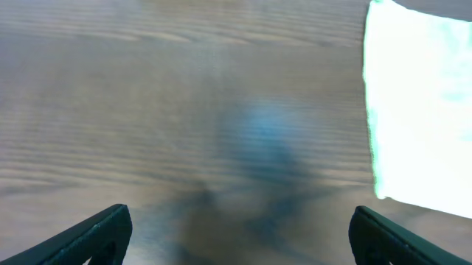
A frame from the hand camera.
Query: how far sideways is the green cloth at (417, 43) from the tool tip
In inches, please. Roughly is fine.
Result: 9 inches right
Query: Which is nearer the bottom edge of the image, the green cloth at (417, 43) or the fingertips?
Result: the fingertips
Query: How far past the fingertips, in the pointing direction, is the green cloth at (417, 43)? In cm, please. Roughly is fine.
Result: 27 centimeters
